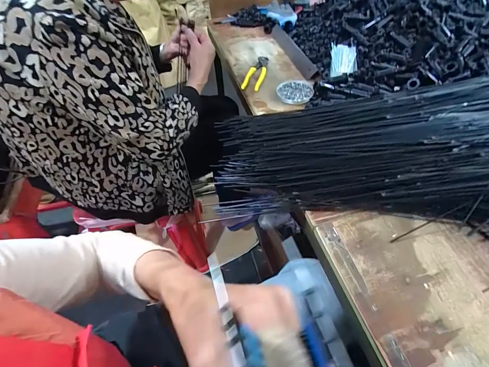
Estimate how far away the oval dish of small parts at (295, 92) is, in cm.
66.5
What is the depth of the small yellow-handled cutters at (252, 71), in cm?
72.8
